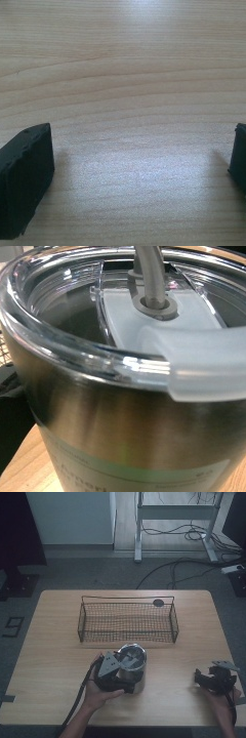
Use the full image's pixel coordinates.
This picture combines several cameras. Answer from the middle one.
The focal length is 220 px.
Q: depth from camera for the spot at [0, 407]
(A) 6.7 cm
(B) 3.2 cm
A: (A)
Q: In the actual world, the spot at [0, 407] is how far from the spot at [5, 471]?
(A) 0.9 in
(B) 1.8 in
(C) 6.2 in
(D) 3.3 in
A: (C)
